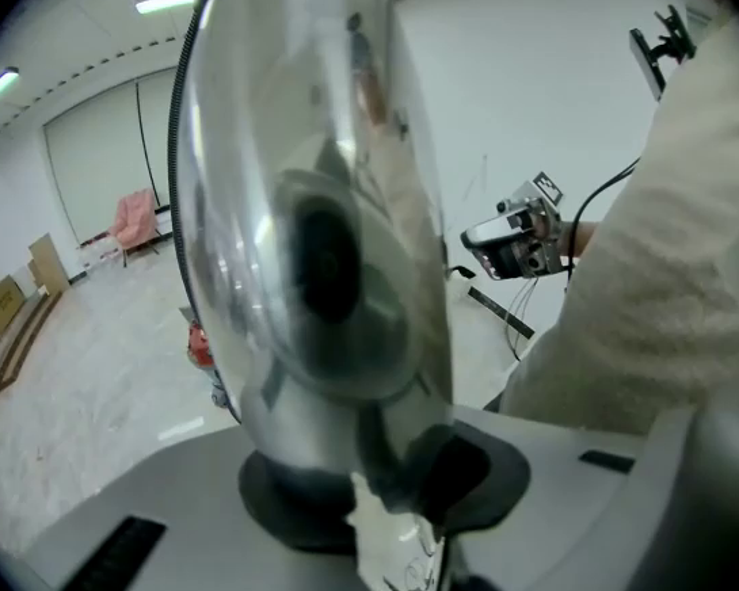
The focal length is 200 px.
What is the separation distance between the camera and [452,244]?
1656mm

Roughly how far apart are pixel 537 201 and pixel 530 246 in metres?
0.066

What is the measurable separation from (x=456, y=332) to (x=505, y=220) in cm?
122.3

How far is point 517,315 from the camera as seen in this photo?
1359 mm

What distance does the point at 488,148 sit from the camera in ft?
3.698

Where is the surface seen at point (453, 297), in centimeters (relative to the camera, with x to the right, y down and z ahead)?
(67.9, 1.5, 158.4)

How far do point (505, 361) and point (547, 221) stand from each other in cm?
124.9

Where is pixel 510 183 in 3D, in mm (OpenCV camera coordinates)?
(936, -757, 1112)

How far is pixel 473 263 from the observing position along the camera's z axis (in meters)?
1.547

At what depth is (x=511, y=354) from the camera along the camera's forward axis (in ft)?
3.925

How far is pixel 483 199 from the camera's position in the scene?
1314mm

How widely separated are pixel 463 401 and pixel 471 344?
16.76 inches

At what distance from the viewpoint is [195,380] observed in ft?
3.100

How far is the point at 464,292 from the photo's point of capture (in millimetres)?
1599

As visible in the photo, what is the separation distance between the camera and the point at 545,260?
0.242 metres

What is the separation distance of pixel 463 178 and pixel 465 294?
94.7cm

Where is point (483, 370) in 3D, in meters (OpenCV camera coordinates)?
(0.693, 0.458, 1.106)

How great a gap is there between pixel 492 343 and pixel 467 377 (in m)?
0.381
